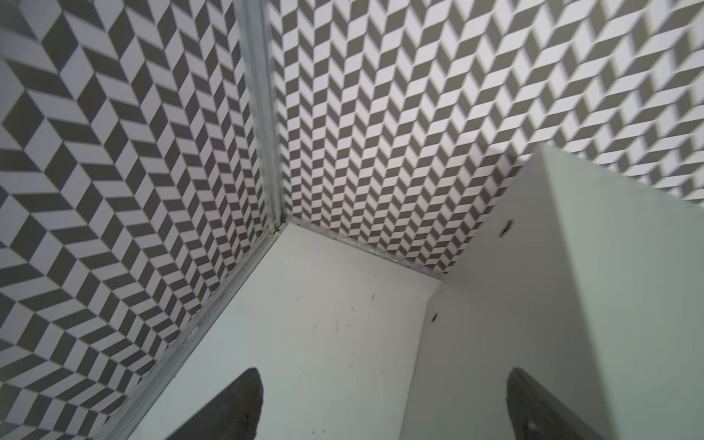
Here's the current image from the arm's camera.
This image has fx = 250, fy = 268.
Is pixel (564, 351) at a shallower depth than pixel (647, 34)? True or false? true
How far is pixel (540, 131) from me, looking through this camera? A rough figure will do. approximately 36 centimetres
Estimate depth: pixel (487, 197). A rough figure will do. approximately 45 centimetres
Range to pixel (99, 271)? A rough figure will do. approximately 28 centimetres
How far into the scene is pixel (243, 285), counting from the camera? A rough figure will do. approximately 47 centimetres
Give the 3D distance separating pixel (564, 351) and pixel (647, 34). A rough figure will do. approximately 36 centimetres
